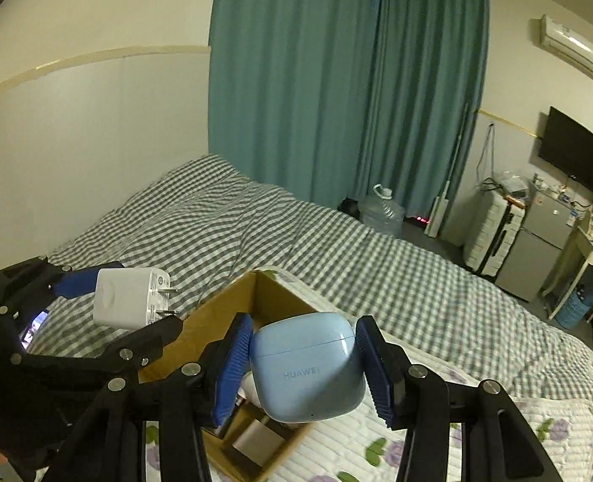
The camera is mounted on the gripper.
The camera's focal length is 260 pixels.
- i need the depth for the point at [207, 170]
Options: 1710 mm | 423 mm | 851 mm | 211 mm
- 851 mm
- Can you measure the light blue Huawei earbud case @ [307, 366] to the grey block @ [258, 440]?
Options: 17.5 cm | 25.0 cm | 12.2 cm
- 25.0 cm
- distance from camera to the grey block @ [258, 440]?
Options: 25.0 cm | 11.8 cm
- 25.0 cm
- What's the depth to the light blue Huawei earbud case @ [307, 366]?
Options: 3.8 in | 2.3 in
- 3.8 in
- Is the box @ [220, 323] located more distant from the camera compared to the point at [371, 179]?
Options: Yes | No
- No
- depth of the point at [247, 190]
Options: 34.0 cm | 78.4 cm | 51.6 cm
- 78.4 cm
